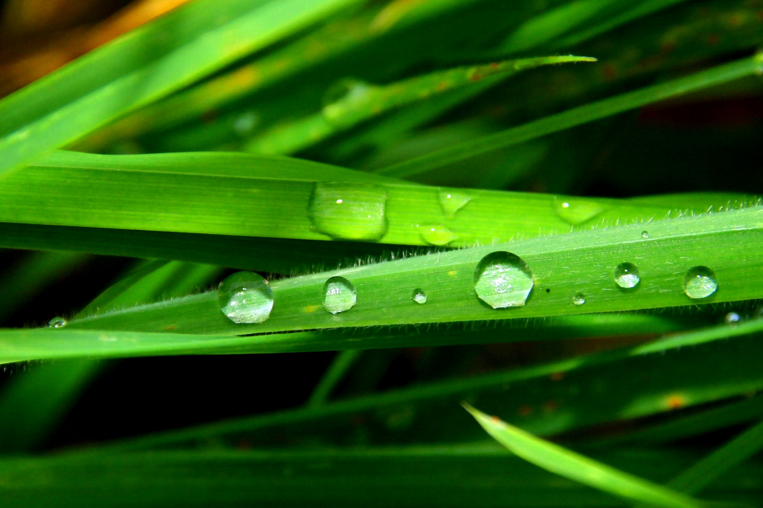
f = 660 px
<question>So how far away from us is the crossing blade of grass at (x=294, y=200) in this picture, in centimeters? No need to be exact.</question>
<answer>4 cm.</answer>
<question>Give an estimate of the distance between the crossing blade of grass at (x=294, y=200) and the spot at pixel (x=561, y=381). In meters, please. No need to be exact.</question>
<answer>0.03 m.</answer>
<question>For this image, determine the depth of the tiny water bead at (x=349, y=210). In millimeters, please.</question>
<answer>37 mm.</answer>
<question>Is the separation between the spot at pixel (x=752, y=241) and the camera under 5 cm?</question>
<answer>Yes.</answer>
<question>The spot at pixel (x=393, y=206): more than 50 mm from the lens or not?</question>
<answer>No.</answer>
